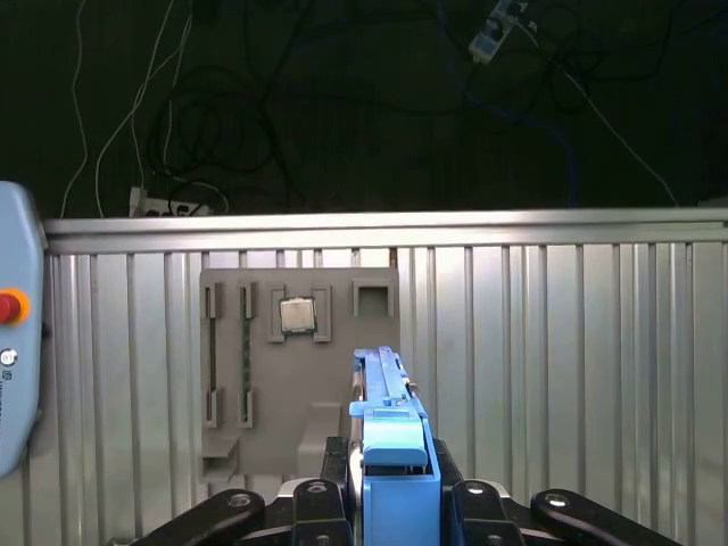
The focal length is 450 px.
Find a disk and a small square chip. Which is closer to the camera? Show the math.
Disk: at (390, 437), depth ≈ 12.8 cm
Small square chip: at (299, 315), depth ≈ 45.5 cm
Depths: 12.8 < 45.5
Answer: disk
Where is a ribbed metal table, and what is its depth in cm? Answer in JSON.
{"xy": [569, 375], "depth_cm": 47.8}
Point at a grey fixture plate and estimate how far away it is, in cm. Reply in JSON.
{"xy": [228, 375], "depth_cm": 46.4}
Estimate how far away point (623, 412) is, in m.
0.478
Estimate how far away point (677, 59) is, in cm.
131.0
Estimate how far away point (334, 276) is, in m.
0.466
